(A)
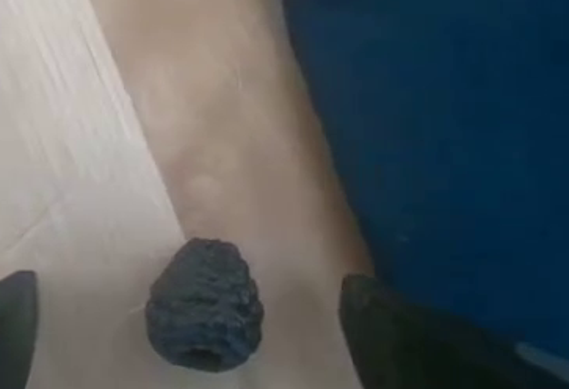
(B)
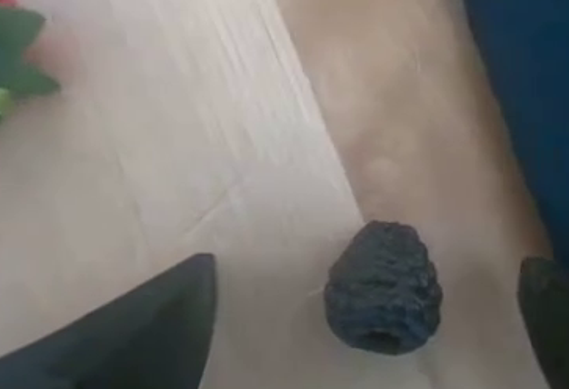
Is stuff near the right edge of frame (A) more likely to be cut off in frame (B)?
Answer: Yes
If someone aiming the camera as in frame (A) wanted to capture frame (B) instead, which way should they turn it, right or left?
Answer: Left
